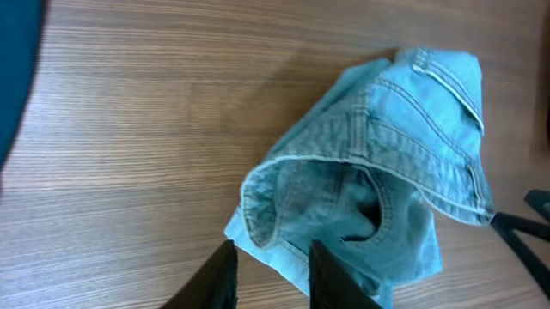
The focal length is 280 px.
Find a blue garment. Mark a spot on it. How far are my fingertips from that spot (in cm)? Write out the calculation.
Where the fingertips would meet: pixel (273, 253), depth ≈ 9.5 cm
Blue garment: pixel (373, 161), depth ≈ 22.5 cm
Forward = object depth - fingertip depth = 22.5 - 9.5 = 13.0 cm
Right of the fingertips ≈ 7.9 cm
Down from the fingertips ≈ -2.8 cm
Distance = √(forward² + right² + down²) = √(13.0² + 7.9² + (-2.8)²) = 15.5 cm
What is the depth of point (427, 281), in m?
0.424
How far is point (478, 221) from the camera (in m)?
0.262
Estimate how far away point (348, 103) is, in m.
0.249
